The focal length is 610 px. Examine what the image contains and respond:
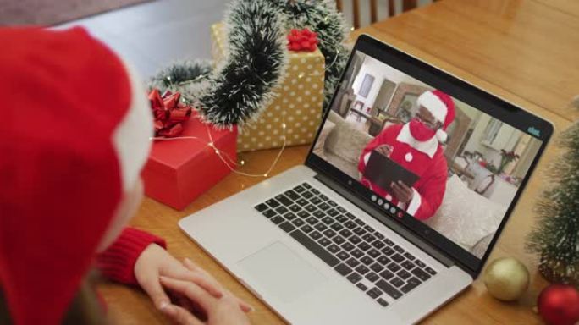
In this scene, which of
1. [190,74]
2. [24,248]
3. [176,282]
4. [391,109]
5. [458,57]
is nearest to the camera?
[24,248]

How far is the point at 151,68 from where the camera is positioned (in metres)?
2.40

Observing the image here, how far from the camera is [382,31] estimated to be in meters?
1.38

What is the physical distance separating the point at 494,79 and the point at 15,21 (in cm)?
229

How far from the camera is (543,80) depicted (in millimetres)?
1276

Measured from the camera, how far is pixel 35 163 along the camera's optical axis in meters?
0.43

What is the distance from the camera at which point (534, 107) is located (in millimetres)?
1191

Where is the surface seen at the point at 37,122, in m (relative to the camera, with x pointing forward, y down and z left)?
(0.44, -0.03, 0.18)

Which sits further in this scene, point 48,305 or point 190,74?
point 190,74

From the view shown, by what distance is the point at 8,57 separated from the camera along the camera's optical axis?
1.54 ft

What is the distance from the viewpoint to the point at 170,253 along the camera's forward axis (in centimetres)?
86

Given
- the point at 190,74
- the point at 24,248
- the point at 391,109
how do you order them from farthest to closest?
the point at 190,74 > the point at 391,109 > the point at 24,248

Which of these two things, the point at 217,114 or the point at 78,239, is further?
the point at 217,114

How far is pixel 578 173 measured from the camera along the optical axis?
29.8 inches

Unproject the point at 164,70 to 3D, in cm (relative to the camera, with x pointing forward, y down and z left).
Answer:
(108, -16, 22)

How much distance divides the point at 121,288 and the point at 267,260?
0.64ft

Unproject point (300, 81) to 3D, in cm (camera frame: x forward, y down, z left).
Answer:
(101, -13, -2)

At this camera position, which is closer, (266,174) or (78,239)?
(78,239)

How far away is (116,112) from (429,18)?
43.9 inches

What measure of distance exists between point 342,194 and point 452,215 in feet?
0.59

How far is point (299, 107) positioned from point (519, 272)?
0.44m

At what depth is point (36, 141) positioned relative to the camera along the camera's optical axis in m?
0.43

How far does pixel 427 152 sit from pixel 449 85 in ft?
0.32
